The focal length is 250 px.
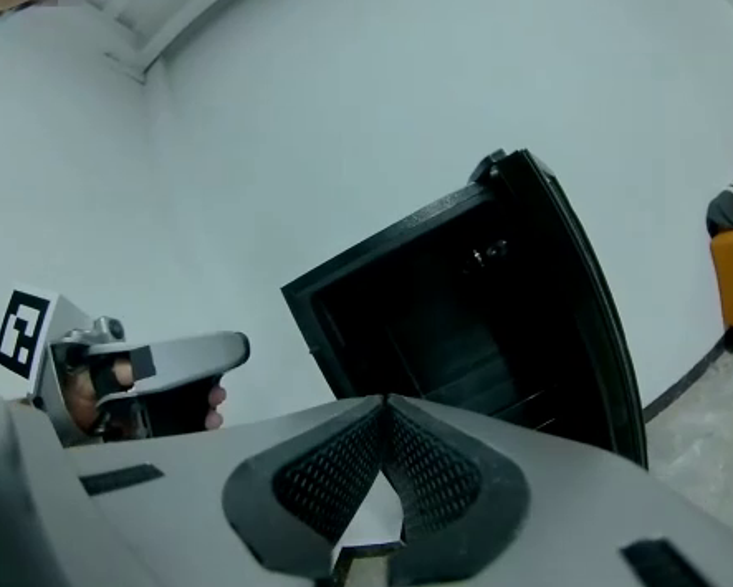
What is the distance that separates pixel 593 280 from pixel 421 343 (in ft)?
1.50

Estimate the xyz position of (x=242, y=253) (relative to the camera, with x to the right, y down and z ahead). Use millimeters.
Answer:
(-445, -135, 843)

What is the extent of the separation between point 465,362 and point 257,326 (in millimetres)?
690

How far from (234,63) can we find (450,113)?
0.99 meters

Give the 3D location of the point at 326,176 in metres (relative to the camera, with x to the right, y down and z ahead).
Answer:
(-0.131, -0.372, 0.740)

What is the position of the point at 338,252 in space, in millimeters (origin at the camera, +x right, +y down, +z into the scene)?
(-87, -126, 757)

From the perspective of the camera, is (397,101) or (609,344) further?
(397,101)

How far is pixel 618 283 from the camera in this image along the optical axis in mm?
556

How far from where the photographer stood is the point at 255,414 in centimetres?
89.6

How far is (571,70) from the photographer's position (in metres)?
0.48

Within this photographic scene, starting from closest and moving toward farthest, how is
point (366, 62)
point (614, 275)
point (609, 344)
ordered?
point (609, 344) < point (614, 275) < point (366, 62)

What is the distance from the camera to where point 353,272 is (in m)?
0.36

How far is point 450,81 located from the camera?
0.60 m

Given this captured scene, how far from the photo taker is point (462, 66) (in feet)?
1.92

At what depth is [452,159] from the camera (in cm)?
64.3

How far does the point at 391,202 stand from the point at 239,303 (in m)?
0.64

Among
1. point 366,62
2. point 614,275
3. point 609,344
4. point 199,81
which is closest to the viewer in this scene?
point 609,344

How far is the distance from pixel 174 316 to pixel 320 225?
76.5 centimetres

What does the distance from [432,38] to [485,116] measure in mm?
368

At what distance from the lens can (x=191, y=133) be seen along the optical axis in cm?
86.4

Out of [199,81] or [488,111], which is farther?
[199,81]

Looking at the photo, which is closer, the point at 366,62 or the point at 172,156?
the point at 366,62

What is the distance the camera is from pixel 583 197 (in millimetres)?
555
